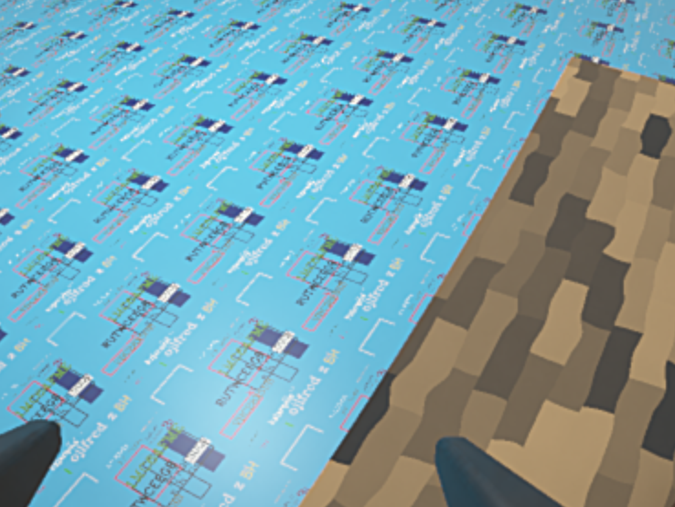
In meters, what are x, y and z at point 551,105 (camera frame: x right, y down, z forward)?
(0.287, -0.195, 0.952)

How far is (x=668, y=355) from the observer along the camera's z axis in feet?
2.093

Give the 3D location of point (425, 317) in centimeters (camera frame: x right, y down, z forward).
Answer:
(8.2, 6.0, 68.7)

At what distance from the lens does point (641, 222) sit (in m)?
0.774

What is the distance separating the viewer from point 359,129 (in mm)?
2165

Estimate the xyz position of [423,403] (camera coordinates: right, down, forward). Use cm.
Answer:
(7.3, 12.6, 61.6)

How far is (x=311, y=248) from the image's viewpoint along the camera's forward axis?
5.882 feet

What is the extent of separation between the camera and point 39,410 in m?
1.444

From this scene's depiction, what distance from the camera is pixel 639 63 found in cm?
244.3

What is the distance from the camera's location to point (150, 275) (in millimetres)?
1737

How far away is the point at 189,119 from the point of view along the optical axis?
2238 mm

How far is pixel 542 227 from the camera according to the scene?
77.4 centimetres
